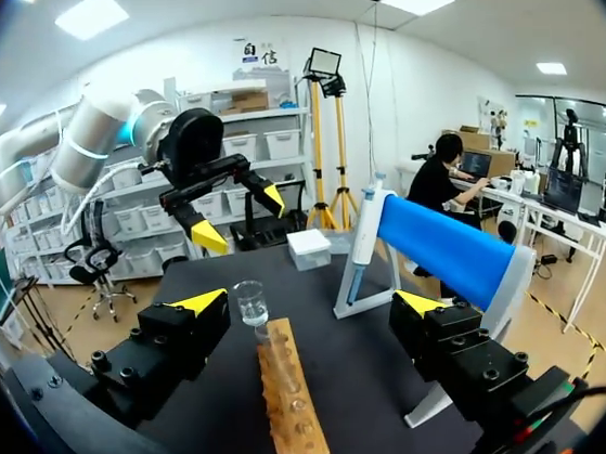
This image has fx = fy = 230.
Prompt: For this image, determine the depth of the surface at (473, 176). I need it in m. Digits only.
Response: 1.577

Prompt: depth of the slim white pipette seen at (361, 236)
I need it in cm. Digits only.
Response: 34.0

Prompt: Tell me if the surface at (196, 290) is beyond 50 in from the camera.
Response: no

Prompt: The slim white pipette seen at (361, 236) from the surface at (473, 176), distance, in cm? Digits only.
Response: 193.2

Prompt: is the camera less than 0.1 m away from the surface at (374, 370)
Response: no

